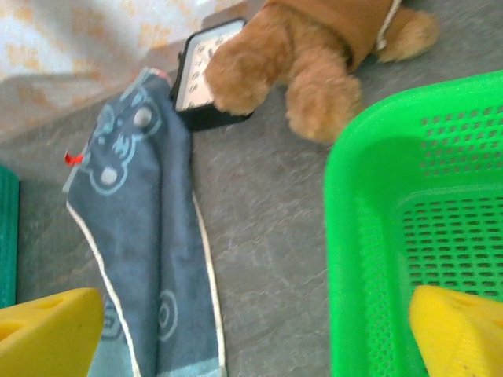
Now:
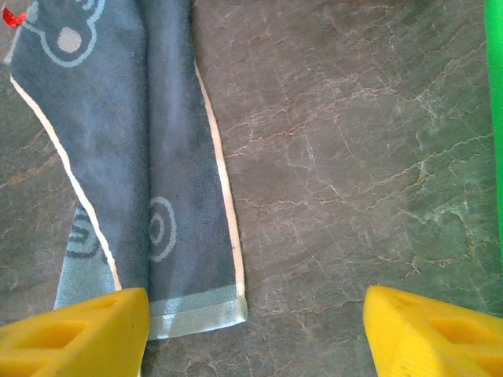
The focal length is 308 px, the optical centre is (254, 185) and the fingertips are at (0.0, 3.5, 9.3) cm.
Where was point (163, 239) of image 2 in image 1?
[168, 323]
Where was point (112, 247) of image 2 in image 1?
[131, 330]
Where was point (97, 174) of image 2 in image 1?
[123, 274]
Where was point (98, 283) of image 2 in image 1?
[119, 360]
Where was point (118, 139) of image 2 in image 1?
[139, 248]
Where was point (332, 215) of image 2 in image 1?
[284, 301]
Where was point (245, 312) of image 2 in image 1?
out of view
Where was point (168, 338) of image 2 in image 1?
out of view
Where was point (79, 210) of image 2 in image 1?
[109, 302]
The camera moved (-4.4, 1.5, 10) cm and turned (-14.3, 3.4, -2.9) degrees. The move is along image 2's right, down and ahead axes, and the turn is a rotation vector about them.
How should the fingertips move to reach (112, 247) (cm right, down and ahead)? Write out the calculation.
In image 1: (131, 330)
Lens distortion: small
With the camera's turn undone = (131, 330) rotated by (14.3, -3.4, 2.9) degrees = (115, 240)
Parallax in y = 240 - 247 = -7 px, too small to triangulate
Depth by eye: about 22.6 cm
Right of the camera = (x - centre x) * depth / focal length = (112 - 254) * 22.6 / 308 = -10.4 cm
Down from the camera = (y - centre y) * depth / focal length = (247 - 185) * 22.6 / 308 = 4.5 cm
From the fingertips = (right, down, depth) - fingertips = (-10.4, 4.5, 22.6) - (0.0, 3.5, 9.3) = (-10.4, 1.0, 13.3) cm
Would the fingertips close on that exact spot? no
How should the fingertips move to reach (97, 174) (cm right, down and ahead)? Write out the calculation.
In image 1: (123, 274)
Lens distortion: small, but the parallax is too slight for a reliable depth
Depth by eye: about 25.5 cm
Right of the camera: about -13.2 cm
Down from the camera: about -0.9 cm
From the fingertips = (right, down, depth) - fingertips = (-13.2, -0.9, 25.5) - (0.0, 3.5, 9.3) = (-13.2, -4.4, 16.2) cm
Would the fingertips close on that exact spot? no
